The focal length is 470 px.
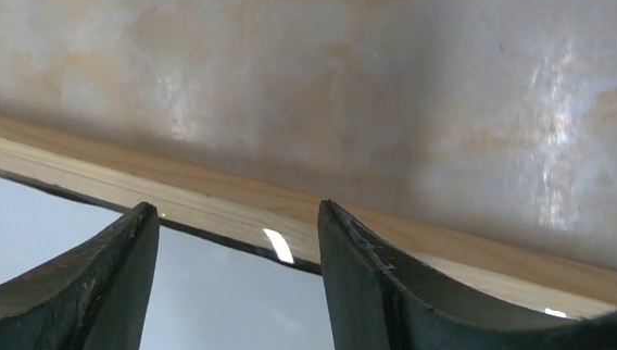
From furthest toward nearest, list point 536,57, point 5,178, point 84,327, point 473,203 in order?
point 5,178 → point 473,203 → point 536,57 → point 84,327

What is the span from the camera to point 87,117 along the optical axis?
0.187 metres

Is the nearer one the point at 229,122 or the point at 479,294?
the point at 479,294

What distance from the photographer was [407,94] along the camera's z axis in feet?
0.503

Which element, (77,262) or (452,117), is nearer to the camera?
(77,262)

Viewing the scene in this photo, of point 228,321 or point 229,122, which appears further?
point 228,321

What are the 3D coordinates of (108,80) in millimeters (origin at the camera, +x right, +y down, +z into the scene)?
(-80, -38, 178)

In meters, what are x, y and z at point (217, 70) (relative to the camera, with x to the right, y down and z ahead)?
(-0.033, -0.038, 0.165)

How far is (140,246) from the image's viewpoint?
4.77 inches

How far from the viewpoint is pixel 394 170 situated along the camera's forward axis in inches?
6.46

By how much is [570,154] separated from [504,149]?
0.059ft

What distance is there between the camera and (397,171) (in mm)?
164

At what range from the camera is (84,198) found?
0.622 ft

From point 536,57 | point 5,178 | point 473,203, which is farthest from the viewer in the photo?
point 5,178

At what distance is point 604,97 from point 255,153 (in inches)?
4.28

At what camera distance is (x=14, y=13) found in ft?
0.580

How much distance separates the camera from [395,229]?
16.6cm

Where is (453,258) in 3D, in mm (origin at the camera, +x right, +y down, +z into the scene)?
(45, 26, 157)

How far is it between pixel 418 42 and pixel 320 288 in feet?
0.310

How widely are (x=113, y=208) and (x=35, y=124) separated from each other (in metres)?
0.056

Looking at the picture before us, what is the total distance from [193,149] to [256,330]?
0.084 m

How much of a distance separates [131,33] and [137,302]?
0.102m

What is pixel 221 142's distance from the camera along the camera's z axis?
0.176m
